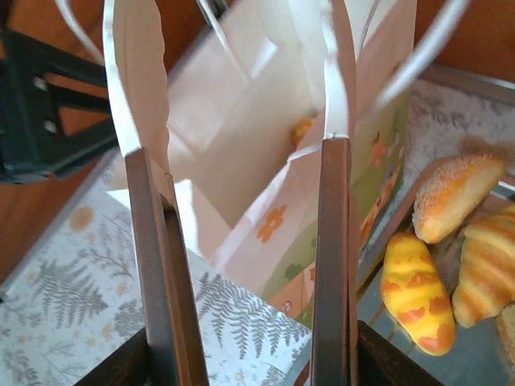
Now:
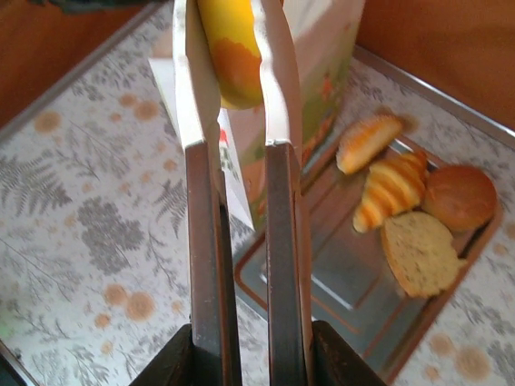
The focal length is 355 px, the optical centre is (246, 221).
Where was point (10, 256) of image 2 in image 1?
[53, 376]
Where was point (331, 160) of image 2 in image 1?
[405, 223]
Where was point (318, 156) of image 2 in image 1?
[386, 220]
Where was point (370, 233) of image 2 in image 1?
[479, 329]
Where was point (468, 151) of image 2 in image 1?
out of view
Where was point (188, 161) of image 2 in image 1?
moved
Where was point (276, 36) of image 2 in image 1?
moved
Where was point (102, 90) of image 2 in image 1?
hidden
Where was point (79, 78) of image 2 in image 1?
[108, 165]
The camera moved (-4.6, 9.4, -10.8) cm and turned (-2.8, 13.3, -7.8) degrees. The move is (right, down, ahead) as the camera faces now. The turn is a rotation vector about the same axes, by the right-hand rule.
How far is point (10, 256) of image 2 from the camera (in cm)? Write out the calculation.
In image 1: (53, 376)
Lens distortion: small
With the camera's turn undone = (53, 376) rotated by (2.8, -13.3, 7.8) degrees = (-89, 344)
Disparity in x = -89 - 10 = -99 px
Pixels from centre = -89 - 246 = -335 px
Depth = (focal length * move right - pixels from centre * move ahead) / disparity = (355 * (-4.6) - (-335) * (-10.8)) / (-99) = (-1633 - 3618) / (-99) = -5251 / (-99) = 53.0 cm
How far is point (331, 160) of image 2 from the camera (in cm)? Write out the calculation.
In image 1: (405, 223)
Lens distortion: small
With the camera's turn undone = (405, 223) rotated by (2.8, -13.3, 7.8) degrees = (314, 221)
Disparity in y = 221 - 160 = 61 px
Pixels from centre = 221 - 221 = 0 px
Depth = (focal length * move down - pixels from centre * move ahead) / disparity = (355 * 9.4 - 0 * (-10.8)) / 61 = (3337 - 0) / 61 = 3337 / 61 = 54.7 cm
